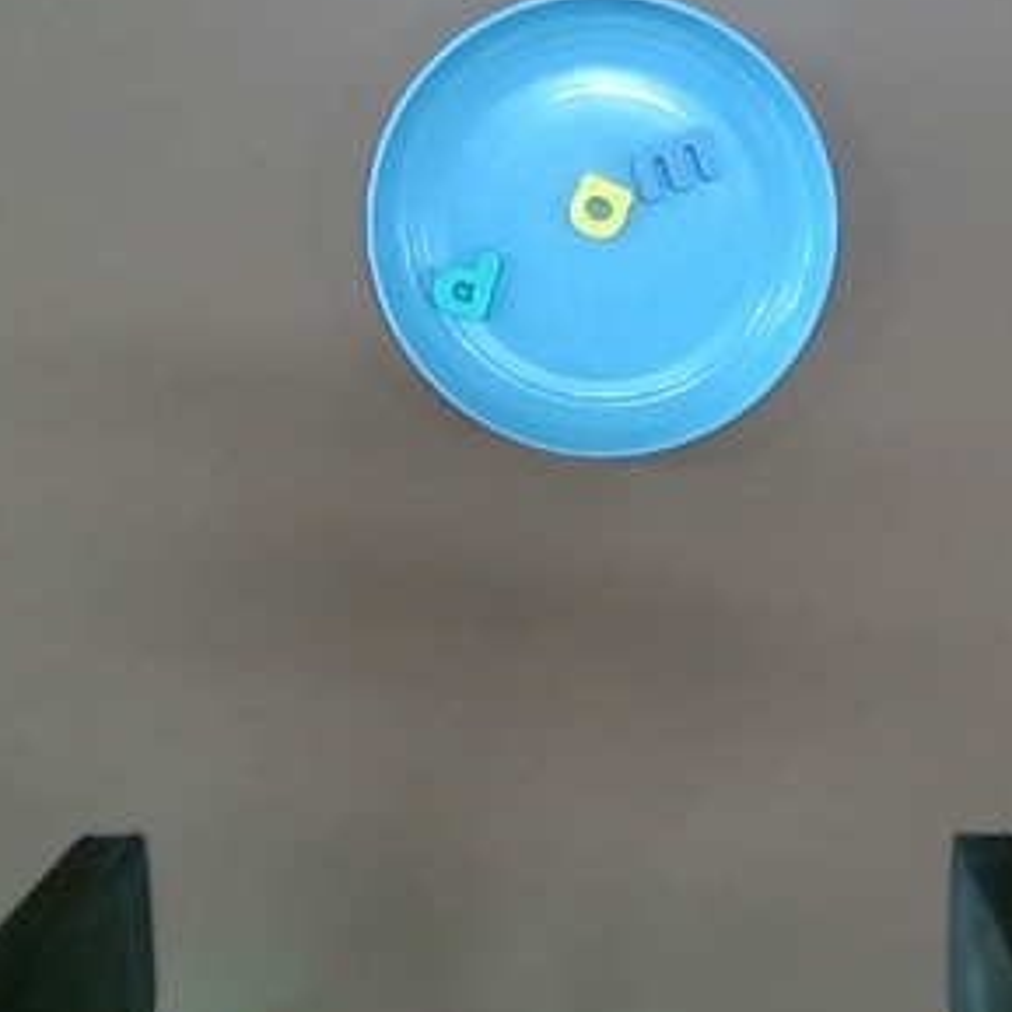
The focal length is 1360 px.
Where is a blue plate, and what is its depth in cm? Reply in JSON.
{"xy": [670, 372], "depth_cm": 59.8}
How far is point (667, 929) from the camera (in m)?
0.66
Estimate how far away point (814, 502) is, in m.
0.62
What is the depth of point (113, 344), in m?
0.60
